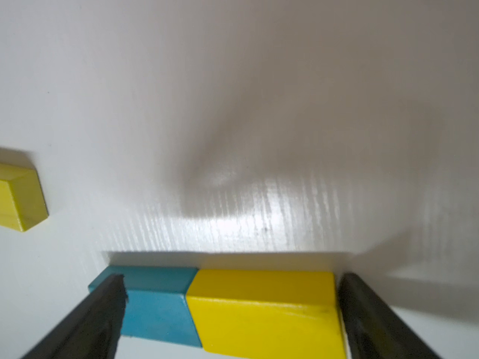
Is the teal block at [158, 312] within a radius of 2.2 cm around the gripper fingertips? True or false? False
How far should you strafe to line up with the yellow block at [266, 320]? 1.4 cm right
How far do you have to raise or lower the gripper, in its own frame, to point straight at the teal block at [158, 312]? 2.4 cm down
